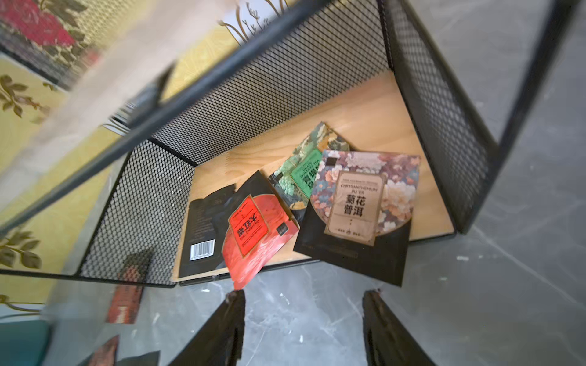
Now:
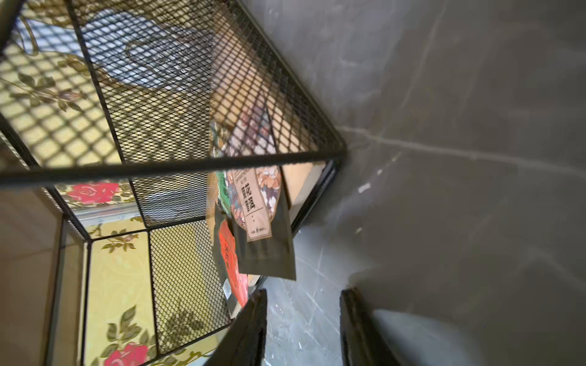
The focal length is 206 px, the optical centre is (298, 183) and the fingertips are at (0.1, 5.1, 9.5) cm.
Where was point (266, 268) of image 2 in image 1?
[344, 264]
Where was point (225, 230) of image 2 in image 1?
[267, 203]
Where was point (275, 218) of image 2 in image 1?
[383, 236]
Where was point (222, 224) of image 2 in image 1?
[263, 196]
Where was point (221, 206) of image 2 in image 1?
[274, 182]
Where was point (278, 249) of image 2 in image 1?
[373, 257]
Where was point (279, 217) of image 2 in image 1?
[391, 238]
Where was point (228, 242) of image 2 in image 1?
[262, 215]
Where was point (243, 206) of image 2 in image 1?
[336, 205]
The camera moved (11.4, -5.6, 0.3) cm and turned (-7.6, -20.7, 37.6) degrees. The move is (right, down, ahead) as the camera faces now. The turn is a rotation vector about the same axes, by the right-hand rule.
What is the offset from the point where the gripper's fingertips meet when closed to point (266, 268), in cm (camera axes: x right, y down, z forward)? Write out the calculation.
Same point in image 1: (344, 264)
Lens distortion: small
Without the rotation = (344, 264) rotated by (7.6, 20.7, -37.6) degrees = (466, 170)
Shift in x = 466 - 266 = 200 px
Pixels from centre = 466 - 298 = 168 px
Depth = (focal length × move right - pixels from centre × move ahead) / shift = (206 × 11.4 - 168 × 0.3) / 200 = (2348.4 - 50.4) / 200 = 2298 / 200 = 11.5 cm
Right of the camera ≈ -1.8 cm
Down from the camera ≈ 4.4 cm
Offset = (right, down, depth) - fingertips = (-1.8, 4.4, 11.5) - (0.1, 5.1, 9.5) = (-1.9, -0.7, 2.0) cm
Would the fingertips close on that exact spot? no
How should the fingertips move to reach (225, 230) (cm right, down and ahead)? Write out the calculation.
Same point in image 1: (267, 203)
Lens distortion: small
Without the rotation = (267, 203) rotated by (7.6, 20.7, -37.6) degrees = (347, 168)
Shift in x = 347 - 225 = 122 px
Pixels from centre = 347 - 298 = 49 px
Depth = (focal length × move right - pixels from centre × move ahead) / shift = (206 × 11.4 - 49 × 0.3) / 122 = (2348.4 - 14.7) / 122 = 2333.7 / 122 = 19.1 cm
Right of the camera ≈ -6.9 cm
Down from the camera ≈ 4.1 cm
Offset = (right, down, depth) - fingertips = (-6.9, 4.1, 19.1) - (0.1, 5.1, 9.5) = (-7.0, -1.0, 9.6) cm
Would the fingertips close on that exact spot? no
